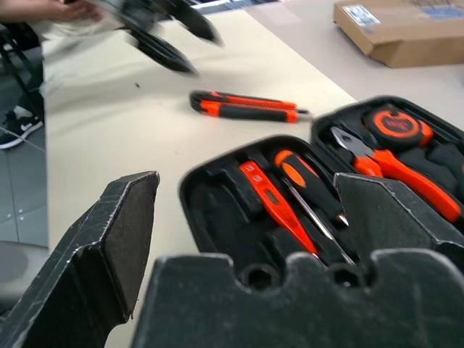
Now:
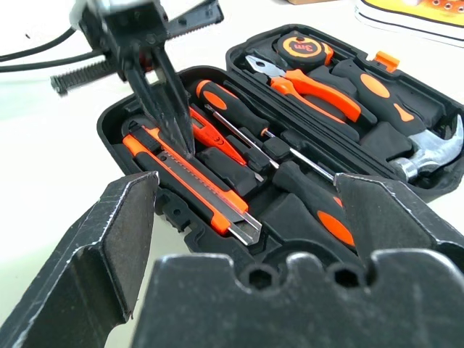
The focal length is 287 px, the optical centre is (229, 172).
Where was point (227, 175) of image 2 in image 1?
hidden
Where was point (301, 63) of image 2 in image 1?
[392, 143]
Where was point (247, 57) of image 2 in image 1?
[333, 129]
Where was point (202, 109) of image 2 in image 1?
[280, 183]
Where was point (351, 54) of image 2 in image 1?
[454, 136]
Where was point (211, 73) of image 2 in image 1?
[293, 144]
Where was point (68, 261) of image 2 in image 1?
on the gripper
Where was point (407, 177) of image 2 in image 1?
out of view
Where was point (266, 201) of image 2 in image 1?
hidden
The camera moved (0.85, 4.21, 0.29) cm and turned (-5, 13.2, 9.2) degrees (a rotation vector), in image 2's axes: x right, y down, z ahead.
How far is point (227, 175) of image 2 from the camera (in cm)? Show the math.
In image 1: hidden, so can't triangulate
Depth ~ 22.2 cm
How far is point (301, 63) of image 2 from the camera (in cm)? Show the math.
In image 1: (392, 143)
Lens distortion: small
Without the rotation = (392, 143) rotated by (5, -13.2, -9.2) degrees = (308, 103)
Disparity in y = 103 - 63 = 40 px
Pixels from centre = 103 - 172 = -69 px
Depth = (focal length * move down - pixels from centre * move ahead) / disparity = (287 * 4.21 - (-69) * 0.29) / 40 = (1208.27 - (-20.01)) / 40 = 1228.28 / 40 = 30.7 cm
